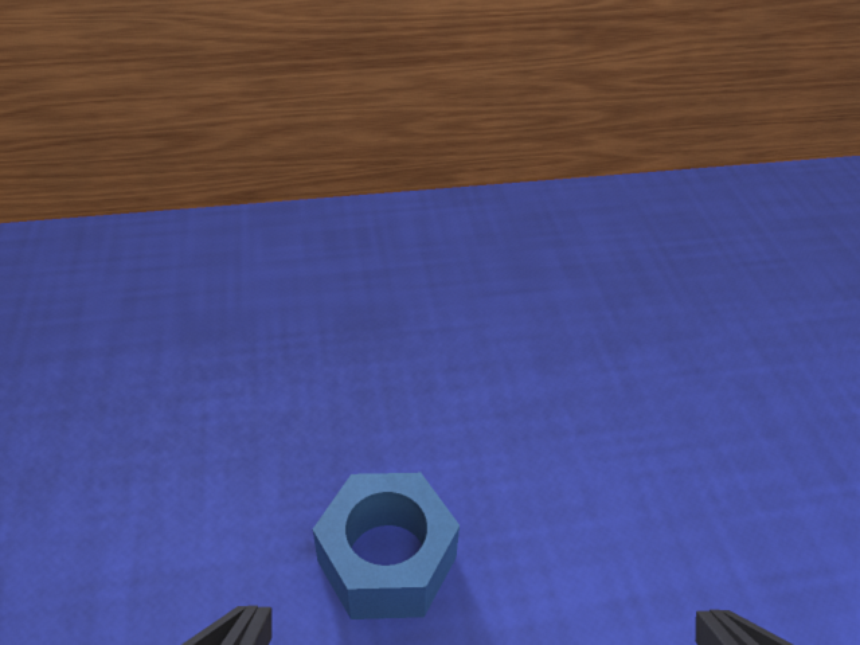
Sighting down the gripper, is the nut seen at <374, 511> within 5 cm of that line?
yes
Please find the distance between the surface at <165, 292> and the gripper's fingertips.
193 mm
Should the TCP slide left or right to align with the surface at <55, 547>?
left
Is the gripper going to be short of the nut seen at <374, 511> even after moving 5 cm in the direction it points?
yes
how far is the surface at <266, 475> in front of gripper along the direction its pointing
99 mm
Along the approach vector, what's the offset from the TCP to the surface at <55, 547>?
81 mm
